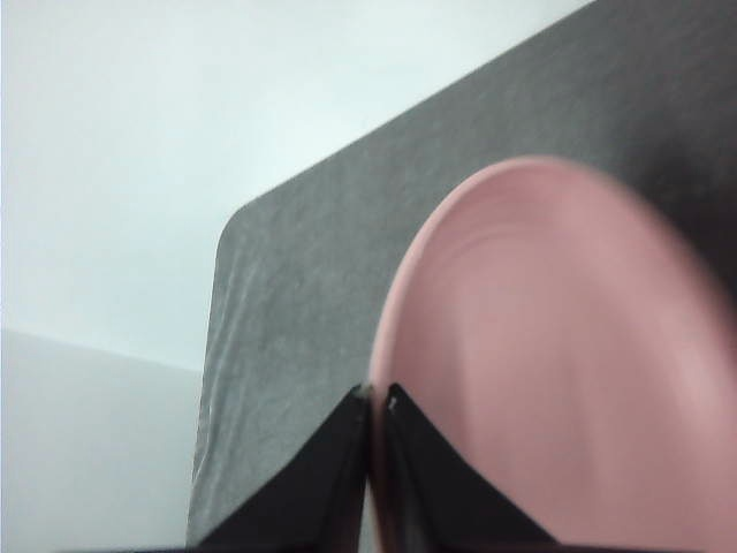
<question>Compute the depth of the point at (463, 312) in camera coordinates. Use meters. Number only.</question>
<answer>0.238</answer>
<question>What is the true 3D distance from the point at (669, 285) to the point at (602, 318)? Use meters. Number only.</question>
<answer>0.076</answer>
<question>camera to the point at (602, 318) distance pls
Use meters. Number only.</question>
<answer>0.288</answer>
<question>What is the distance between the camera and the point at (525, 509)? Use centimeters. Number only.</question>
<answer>21.3</answer>
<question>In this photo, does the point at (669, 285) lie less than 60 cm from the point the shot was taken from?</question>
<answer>yes</answer>
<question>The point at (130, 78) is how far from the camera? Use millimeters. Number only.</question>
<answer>545</answer>
